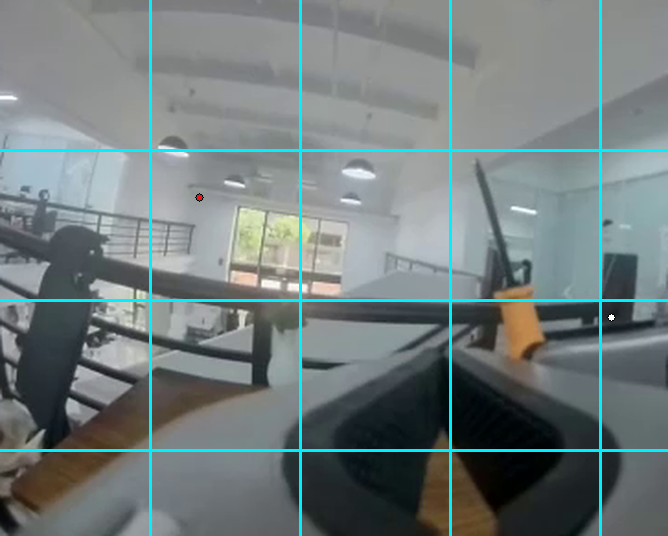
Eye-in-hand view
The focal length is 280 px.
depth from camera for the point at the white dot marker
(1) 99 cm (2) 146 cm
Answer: (1) 99 cm
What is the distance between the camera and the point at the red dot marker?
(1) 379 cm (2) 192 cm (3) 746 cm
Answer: (3) 746 cm
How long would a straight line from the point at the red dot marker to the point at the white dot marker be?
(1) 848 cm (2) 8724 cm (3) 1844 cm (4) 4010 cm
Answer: (1) 848 cm
